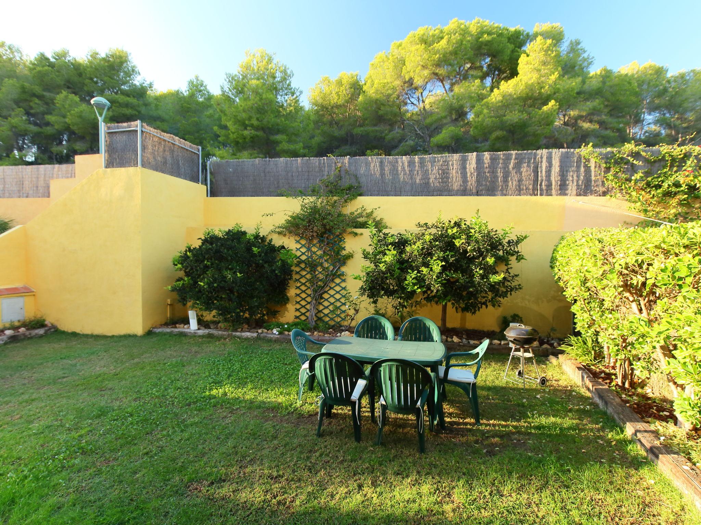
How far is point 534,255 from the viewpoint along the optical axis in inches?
221

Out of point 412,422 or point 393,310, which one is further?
point 393,310

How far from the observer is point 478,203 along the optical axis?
6.50 m

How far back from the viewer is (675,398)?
2393mm

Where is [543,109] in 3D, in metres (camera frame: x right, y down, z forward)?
(5.42, -4.31, 9.81)

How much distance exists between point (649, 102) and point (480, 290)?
516 inches

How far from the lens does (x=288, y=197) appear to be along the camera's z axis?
704 centimetres

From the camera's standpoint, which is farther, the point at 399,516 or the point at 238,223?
the point at 238,223

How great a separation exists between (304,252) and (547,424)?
4465mm

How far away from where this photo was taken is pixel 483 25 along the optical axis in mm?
12422

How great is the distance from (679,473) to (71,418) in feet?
14.8

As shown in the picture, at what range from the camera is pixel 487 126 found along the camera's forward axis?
10258 mm

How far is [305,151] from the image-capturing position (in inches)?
462

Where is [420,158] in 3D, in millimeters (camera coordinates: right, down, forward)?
(1430, -2122, 7145)

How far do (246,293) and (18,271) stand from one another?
13.7 ft

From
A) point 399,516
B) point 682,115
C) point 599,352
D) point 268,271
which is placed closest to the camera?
point 399,516

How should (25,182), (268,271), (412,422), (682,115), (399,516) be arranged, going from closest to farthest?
(399,516), (412,422), (268,271), (25,182), (682,115)

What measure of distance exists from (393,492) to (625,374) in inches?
116

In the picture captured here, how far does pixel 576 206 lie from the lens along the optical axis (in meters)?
6.32

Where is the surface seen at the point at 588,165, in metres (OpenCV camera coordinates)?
(4.36, -1.78, 6.41)

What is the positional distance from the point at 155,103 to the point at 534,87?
13.3 metres

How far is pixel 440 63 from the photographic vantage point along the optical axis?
12.5 meters

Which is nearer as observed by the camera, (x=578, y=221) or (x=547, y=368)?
(x=547, y=368)
